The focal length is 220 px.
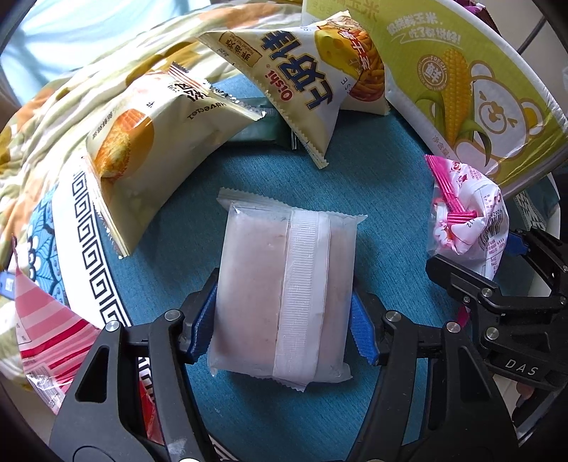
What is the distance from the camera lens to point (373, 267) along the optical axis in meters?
0.13

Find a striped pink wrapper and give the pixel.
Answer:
(42,330)

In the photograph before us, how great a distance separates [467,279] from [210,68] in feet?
1.87

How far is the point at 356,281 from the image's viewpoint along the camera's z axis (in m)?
0.10

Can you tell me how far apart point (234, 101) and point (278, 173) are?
0.187 ft

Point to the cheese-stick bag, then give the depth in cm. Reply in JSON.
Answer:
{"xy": [305, 89], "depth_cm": 11.4}

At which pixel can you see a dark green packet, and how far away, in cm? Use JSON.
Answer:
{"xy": [262, 131], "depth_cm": 15.3}

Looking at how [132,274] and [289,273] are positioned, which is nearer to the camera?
[289,273]

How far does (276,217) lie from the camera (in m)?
0.10

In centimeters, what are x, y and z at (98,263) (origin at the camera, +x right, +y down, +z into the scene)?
(-13.8, 3.4, 11.6)

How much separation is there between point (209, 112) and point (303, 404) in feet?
0.59

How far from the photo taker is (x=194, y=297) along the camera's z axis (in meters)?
0.09

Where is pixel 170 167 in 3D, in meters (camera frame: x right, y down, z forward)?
(-0.065, -0.029, 0.112)

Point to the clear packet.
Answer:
(284, 302)

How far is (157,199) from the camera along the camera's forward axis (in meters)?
0.12

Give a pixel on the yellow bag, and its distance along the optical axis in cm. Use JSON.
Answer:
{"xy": [142, 156], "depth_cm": 9.3}

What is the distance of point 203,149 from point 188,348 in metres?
0.11

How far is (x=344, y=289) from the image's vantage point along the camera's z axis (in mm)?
94

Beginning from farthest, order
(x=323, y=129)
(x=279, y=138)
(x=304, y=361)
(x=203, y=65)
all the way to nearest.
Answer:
(x=203, y=65), (x=279, y=138), (x=323, y=129), (x=304, y=361)

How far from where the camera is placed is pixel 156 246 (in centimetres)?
12.5

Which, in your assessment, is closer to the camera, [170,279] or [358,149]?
[170,279]

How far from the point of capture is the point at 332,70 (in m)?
0.11
